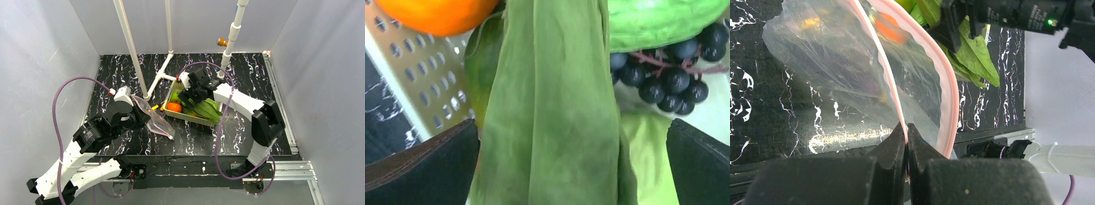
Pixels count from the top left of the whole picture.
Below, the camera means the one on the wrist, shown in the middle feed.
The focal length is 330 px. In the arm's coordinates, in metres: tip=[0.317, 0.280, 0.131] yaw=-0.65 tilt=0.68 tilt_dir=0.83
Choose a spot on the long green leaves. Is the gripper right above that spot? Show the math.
Long green leaves: at (557, 102)
Spot straight below the gripper: (571, 124)
Error right in the picture ≈ -0.007 m
Error up in the picture ≈ 0.016 m
Picture right, in the arm's axes = (cos(yaw), sin(yaw)) = (cos(-0.65), sin(-0.65)) = (0.796, -0.605)
Picture up, in the arm's axes = (-sin(yaw), cos(yaw)) = (0.605, 0.796)
Move = error right × picture right + error up × picture up = -0.007 × (0.796, -0.605) + 0.016 × (0.605, 0.796) = (0.004, 0.017) m
Target = tip + move = (0.317, 0.280) + (0.004, 0.017) = (0.321, 0.297) m
Distance to move = √(0.004² + 0.017²) = 0.017 m
Lined up (within 0.02 m)? 0.017 < 0.02, so yes
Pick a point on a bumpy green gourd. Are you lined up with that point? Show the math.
Bumpy green gourd: at (664, 7)
Spot straight below the gripper: (571, 124)
Error right in the picture ≈ 0.052 m
Error up in the picture ≈ 0.052 m
Picture right, in the arm's axes = (cos(yaw), sin(yaw)) = (cos(-0.65), sin(-0.65)) = (0.796, -0.605)
Picture up, in the arm's axes = (-sin(yaw), cos(yaw)) = (0.605, 0.796)
Move = error right × picture right + error up × picture up = 0.052 × (0.796, -0.605) + 0.052 × (0.605, 0.796) = (0.073, 0.010) m
Target = tip + move = (0.317, 0.280) + (0.073, 0.010) = (0.390, 0.290) m
Distance to move = √(0.073² + 0.010²) = 0.074 m
Lined up (within 0.02 m)? 0.074 ≥ 0.02, so no
